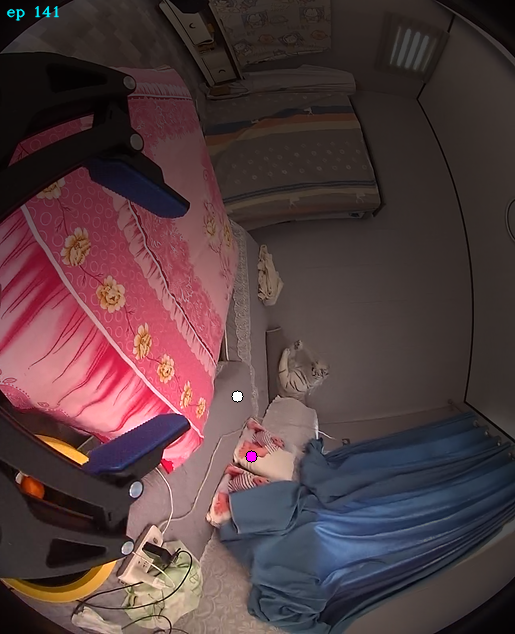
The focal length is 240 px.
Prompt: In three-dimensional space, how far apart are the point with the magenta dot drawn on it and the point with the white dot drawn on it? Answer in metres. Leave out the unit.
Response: 0.35

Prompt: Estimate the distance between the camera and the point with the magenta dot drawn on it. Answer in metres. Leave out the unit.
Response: 1.18

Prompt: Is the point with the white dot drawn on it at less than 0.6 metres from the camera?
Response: no

